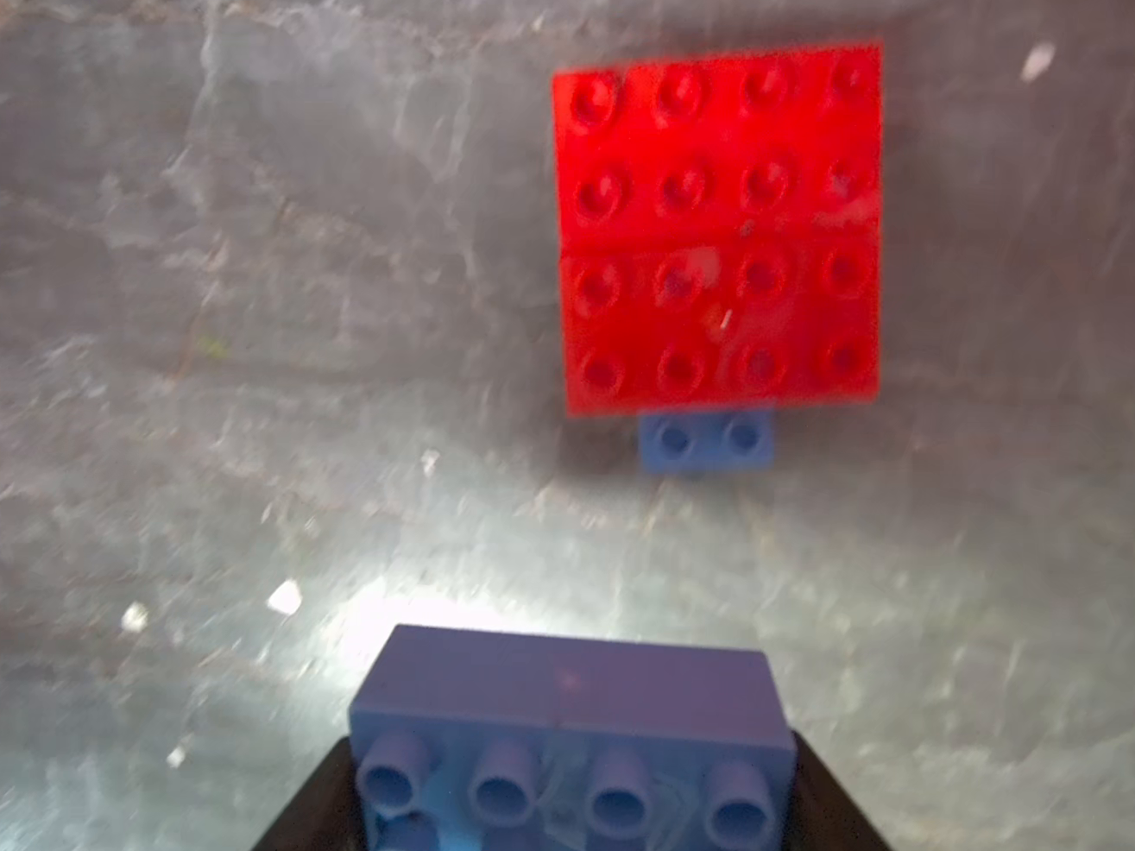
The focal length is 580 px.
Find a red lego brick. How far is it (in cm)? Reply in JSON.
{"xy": [721, 156], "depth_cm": 11.5}
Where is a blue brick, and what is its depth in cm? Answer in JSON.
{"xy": [572, 767], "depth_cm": 8.2}
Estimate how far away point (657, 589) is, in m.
0.17
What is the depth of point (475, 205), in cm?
15.4
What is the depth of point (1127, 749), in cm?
16.4
